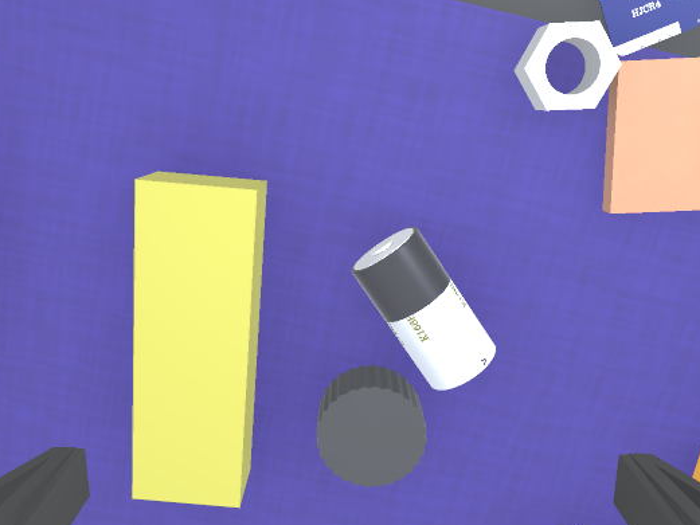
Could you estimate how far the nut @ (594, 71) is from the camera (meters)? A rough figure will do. Roughly 0.21 meters.
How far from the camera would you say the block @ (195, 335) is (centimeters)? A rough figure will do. Roughly 21 centimeters.
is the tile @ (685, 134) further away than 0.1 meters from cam Yes.
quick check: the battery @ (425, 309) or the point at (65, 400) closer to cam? The battery @ (425, 309).
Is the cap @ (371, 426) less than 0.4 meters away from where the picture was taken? Yes.
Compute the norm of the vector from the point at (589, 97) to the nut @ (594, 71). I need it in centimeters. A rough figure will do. Roughly 1 centimeter.
